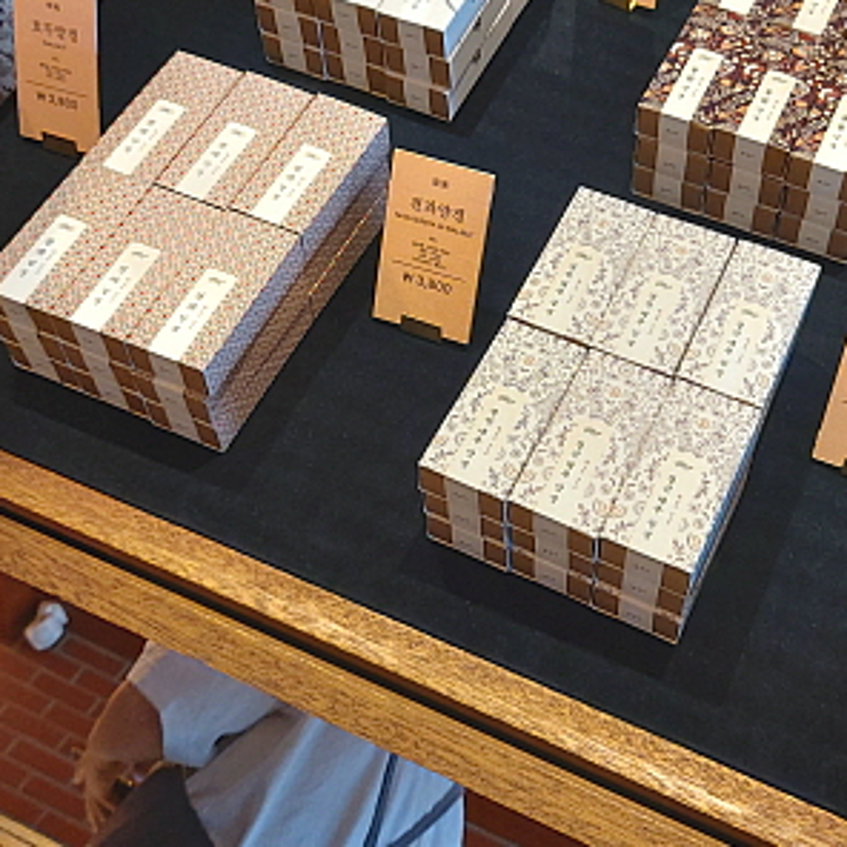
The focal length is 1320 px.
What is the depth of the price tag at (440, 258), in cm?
65.6
